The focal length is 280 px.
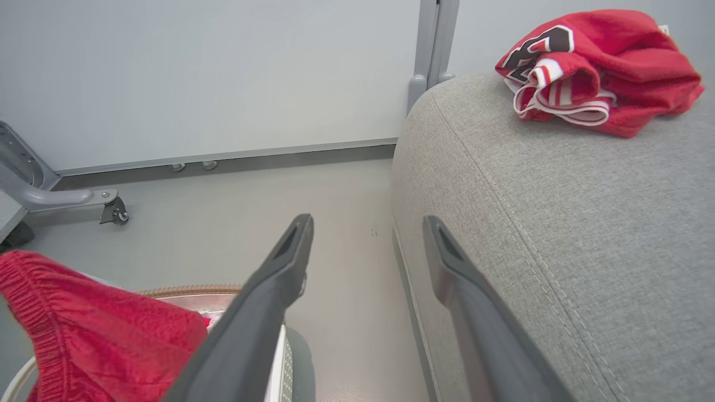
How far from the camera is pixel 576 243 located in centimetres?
17.2

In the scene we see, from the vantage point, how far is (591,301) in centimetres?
15.1

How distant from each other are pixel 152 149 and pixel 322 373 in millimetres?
646

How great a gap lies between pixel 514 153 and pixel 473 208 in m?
0.060

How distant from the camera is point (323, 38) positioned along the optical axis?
1.744 ft

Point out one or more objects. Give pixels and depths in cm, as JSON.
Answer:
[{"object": "seat", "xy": [558, 195], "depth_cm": 19.5}]

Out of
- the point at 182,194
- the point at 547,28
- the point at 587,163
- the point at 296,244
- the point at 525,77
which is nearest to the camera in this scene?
the point at 296,244

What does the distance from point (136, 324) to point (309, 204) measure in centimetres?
45.2

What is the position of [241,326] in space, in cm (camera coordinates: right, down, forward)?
(-2.8, 3.0, 6.4)

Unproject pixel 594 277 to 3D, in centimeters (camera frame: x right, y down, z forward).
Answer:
(13.9, 4.5, 15.6)

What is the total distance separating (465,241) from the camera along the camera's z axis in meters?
0.228

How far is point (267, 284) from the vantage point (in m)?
0.076

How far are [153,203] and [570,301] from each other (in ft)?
2.741

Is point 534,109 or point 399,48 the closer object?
point 534,109

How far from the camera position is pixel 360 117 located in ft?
2.164

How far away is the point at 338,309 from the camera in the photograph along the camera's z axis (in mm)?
480

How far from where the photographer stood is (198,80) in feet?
1.833

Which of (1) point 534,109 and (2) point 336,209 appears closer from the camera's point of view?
(1) point 534,109
